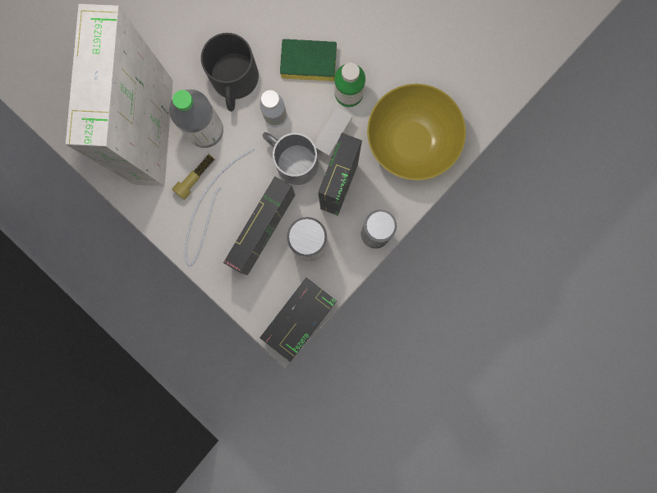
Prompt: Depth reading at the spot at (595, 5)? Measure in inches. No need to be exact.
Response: 46

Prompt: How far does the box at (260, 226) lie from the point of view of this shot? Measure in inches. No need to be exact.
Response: 41

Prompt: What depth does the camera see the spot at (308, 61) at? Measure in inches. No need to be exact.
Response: 44

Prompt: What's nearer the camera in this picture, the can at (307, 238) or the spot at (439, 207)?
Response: can at (307, 238)

